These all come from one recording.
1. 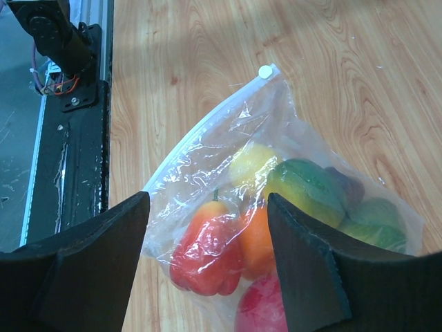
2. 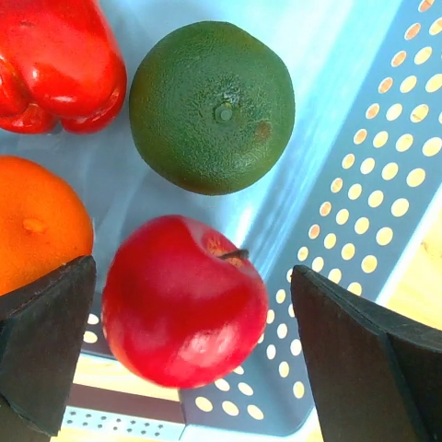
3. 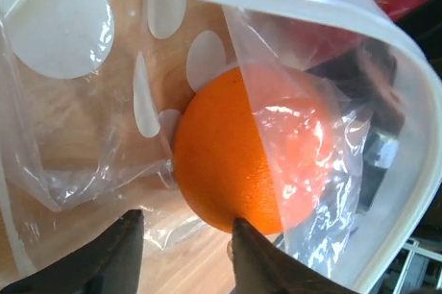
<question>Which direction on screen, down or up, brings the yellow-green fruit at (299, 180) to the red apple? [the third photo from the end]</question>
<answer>down</answer>
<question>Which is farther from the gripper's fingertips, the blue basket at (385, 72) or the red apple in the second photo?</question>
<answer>the blue basket</answer>
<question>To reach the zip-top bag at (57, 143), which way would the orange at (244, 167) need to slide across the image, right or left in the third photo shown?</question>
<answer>left</answer>
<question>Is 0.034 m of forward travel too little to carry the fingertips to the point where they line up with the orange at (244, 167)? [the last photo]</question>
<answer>nope</answer>
